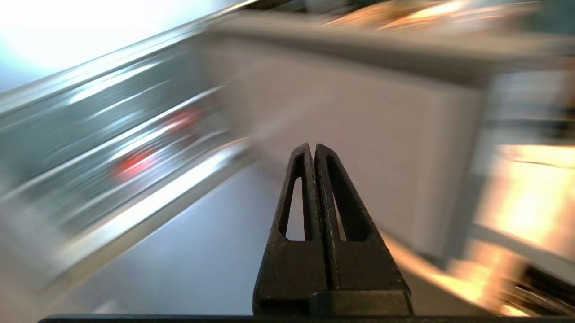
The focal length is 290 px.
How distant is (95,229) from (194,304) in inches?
14.82

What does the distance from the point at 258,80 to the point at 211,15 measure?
0.173 meters

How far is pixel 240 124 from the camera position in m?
0.714

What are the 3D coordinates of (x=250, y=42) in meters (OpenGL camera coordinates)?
(-0.063, 0.197, -0.472)

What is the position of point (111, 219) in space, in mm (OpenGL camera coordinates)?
(-423, -136, -686)

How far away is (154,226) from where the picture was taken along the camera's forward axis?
699 mm

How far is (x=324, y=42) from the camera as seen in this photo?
1.152ft

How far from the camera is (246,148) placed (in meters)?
0.773

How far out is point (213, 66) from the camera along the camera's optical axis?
0.652m

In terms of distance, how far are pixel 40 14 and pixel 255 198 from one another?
611 millimetres

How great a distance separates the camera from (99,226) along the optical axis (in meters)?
0.675

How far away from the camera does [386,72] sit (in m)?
0.303

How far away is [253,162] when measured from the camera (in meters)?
0.802

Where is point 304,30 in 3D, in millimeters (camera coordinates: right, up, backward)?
(20, 169, -368)

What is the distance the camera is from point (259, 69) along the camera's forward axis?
500 mm
